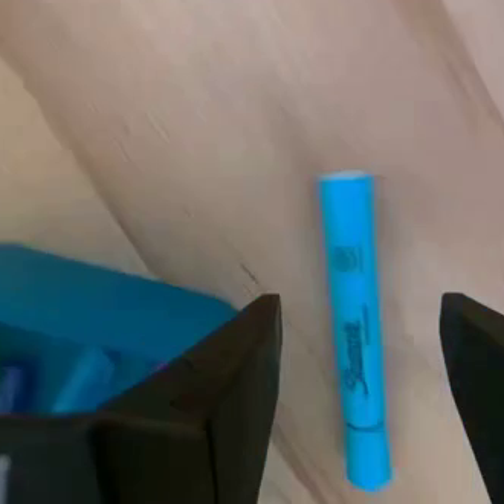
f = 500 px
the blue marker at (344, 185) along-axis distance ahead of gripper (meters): 0.063
